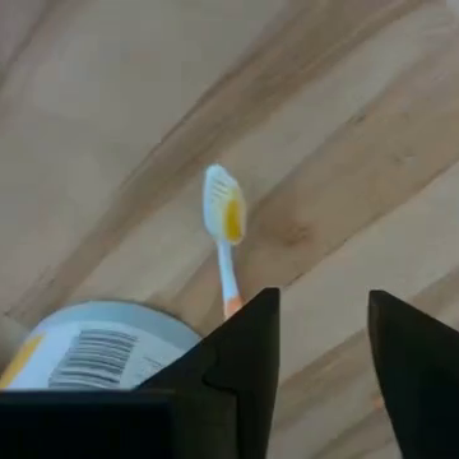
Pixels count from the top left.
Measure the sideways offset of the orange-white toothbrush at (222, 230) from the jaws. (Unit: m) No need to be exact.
0.04m left.

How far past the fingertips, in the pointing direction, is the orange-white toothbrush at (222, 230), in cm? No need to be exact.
7cm.

